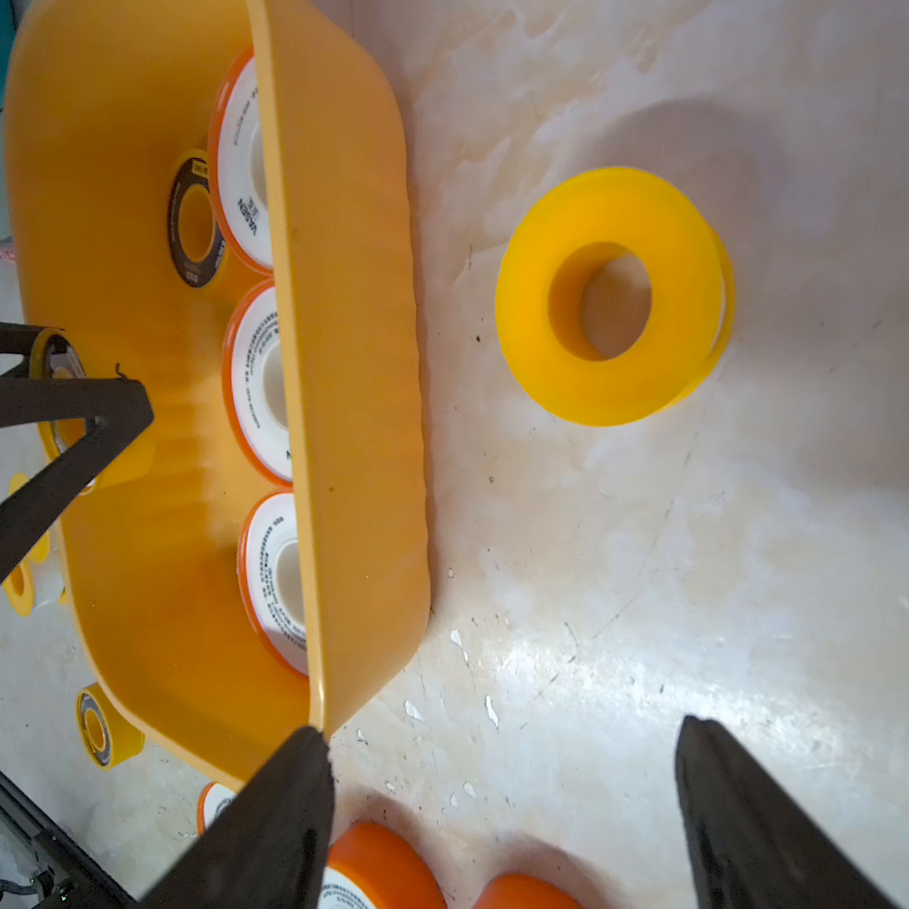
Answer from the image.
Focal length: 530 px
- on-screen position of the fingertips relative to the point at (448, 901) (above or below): Above.
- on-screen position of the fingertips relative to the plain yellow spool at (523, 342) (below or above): Below.
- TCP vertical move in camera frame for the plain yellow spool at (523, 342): Up.
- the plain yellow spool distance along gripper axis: 78 mm.
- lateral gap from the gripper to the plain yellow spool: 3 mm right.
